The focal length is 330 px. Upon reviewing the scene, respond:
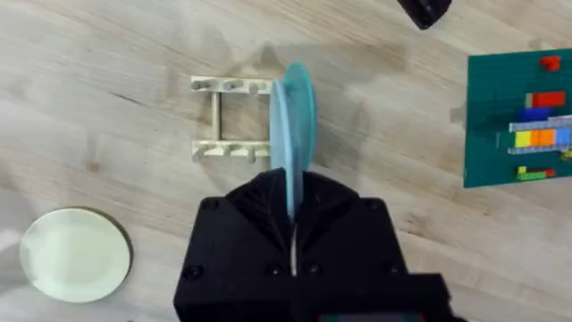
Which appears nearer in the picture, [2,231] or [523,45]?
[2,231]

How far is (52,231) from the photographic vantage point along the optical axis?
0.36 metres

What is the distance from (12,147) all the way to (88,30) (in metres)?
0.15

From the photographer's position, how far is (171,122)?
1.170 feet

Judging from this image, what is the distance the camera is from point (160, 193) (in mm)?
371

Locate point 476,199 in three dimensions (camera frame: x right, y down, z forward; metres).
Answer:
(0.240, 0.055, 0.420)

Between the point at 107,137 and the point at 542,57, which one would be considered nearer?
the point at 107,137

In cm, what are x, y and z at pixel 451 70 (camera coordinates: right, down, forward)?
(18.9, -10.1, 38.1)

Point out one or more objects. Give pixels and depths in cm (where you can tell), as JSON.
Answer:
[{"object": "dish rack", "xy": [231, 121], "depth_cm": 36.3}, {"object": "light blue plate", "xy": [284, 148]}]

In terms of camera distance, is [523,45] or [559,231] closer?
[523,45]

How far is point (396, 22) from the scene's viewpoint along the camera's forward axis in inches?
14.29

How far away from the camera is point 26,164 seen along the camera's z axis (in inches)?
13.69

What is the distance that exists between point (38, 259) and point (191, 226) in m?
0.17

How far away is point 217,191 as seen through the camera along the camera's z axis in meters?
0.38

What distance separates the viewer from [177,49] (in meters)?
0.34

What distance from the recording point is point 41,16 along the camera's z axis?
1.056 ft

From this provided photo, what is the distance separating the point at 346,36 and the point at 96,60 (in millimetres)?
264

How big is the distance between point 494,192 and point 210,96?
0.37 meters
